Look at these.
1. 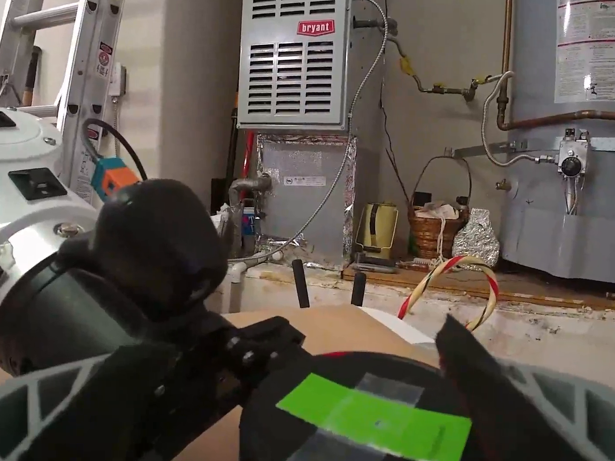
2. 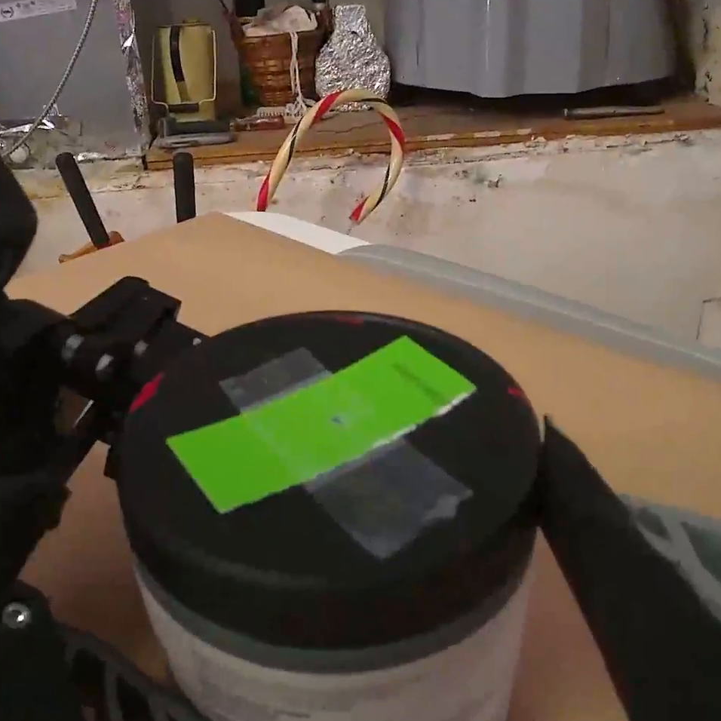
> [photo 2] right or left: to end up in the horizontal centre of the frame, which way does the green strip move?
right
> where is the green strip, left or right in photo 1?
right
